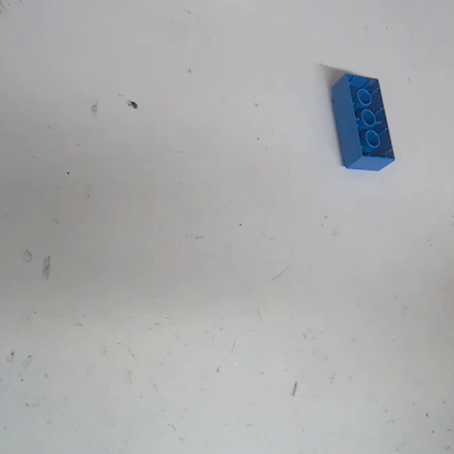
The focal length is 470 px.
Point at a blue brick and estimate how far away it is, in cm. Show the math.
Location: (358, 103)
Edges: (352, 74), (370, 169)
Apparent span = √((370 - 352)² + (169 - 74)²) = 97 px
True span ≈ 7.1 cm
Distance = focal length · true span / apparent span = 470 · 7.1 / 97 = 34.4 cm
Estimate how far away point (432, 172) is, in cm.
39.5
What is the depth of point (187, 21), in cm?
32.9
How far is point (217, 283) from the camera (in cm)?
28.7
